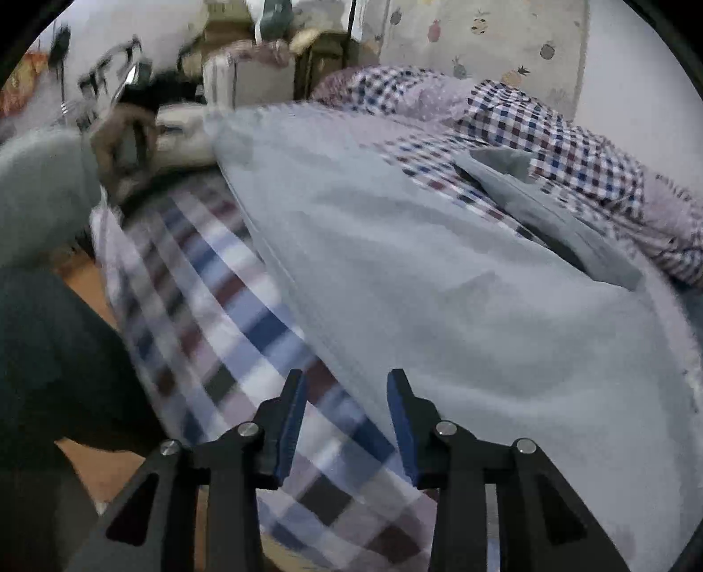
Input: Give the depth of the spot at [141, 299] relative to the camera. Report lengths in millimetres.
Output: Approximately 207 mm
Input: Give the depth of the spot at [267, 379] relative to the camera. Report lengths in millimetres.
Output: Approximately 163 mm
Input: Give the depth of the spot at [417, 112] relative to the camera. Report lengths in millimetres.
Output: Approximately 782 mm
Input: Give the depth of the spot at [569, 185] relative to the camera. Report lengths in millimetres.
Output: Approximately 599 mm
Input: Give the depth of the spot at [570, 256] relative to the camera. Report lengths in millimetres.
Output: Approximately 278 mm
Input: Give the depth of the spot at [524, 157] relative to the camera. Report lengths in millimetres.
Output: Approximately 502 mm
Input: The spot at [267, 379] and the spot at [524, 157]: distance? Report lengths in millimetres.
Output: Approximately 677 mm
